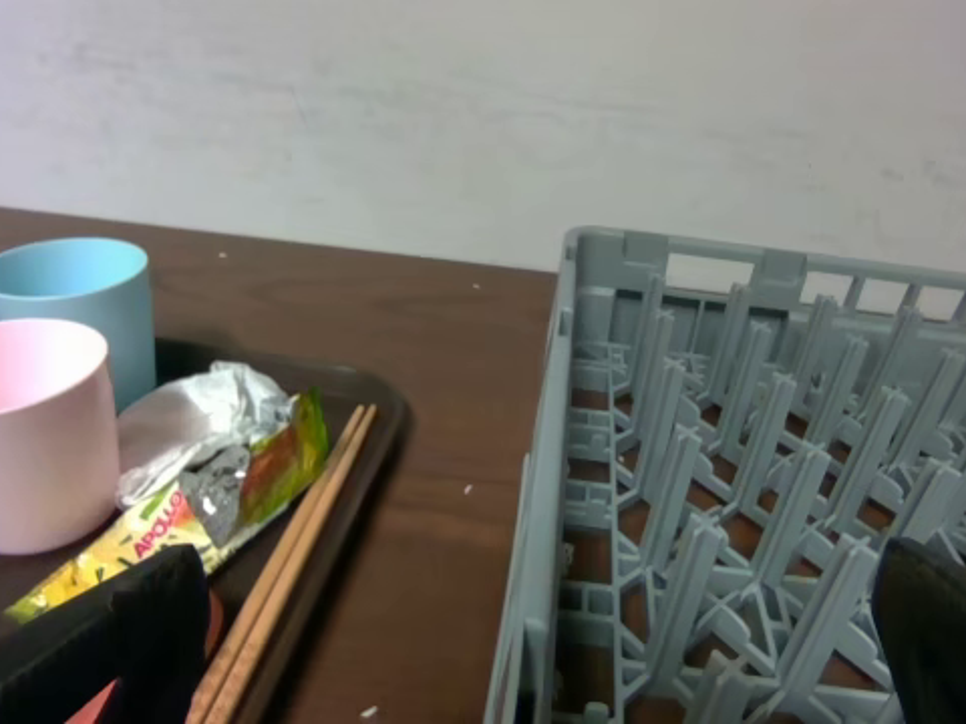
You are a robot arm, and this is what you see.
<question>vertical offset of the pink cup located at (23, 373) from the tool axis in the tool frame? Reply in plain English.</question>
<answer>It's 5.2 centimeters down in the gripper's frame.</answer>
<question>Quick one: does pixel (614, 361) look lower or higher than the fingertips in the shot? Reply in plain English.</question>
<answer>Pixel (614, 361) is higher in the shot.</answer>
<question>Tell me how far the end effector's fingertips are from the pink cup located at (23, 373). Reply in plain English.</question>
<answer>Estimated at 29.9 centimeters.</answer>
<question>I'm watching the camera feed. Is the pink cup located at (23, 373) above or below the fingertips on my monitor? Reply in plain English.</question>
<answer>The pink cup located at (23, 373) appears above the fingertips in the frame.</answer>
